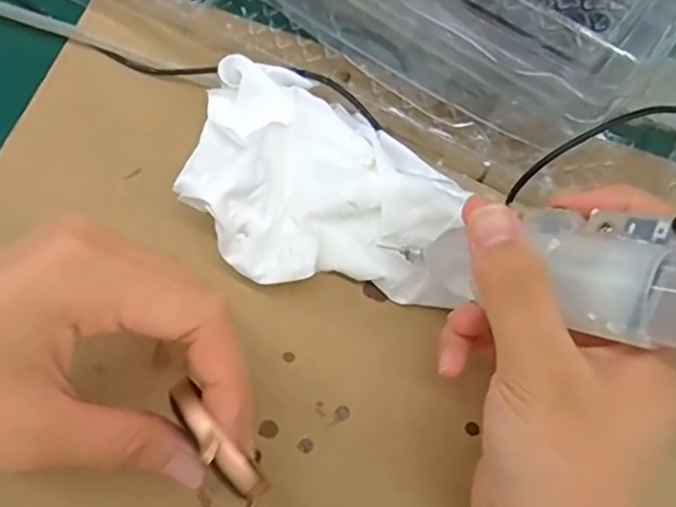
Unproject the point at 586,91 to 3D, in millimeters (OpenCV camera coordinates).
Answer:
(90, -60, 232)

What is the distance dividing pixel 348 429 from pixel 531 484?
0.084m

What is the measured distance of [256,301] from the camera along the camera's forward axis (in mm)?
258

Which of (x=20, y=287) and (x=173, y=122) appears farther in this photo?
(x=173, y=122)

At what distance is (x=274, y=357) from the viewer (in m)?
0.251

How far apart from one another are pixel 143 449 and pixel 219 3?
0.226 metres

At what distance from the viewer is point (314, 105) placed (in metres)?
0.264

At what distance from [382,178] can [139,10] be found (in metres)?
0.158

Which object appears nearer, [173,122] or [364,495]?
[364,495]

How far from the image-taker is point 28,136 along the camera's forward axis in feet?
0.890

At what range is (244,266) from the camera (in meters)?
0.240

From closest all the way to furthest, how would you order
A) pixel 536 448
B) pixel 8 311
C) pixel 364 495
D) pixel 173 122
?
pixel 8 311
pixel 536 448
pixel 364 495
pixel 173 122

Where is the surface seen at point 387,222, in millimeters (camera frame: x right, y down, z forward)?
(20, -13, 256)

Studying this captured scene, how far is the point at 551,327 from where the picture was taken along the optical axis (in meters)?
0.180

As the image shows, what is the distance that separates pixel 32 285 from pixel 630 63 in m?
0.214

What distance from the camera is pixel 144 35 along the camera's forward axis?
29.5 centimetres

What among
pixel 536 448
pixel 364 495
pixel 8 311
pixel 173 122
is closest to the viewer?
pixel 8 311

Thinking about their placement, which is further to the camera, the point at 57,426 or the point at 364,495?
the point at 364,495

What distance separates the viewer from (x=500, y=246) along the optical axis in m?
0.191

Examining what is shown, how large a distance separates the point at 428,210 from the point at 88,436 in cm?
15.5

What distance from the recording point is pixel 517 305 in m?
0.182

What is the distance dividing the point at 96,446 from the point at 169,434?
0.074 feet

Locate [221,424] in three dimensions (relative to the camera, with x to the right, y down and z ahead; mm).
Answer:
(-35, 50, 175)
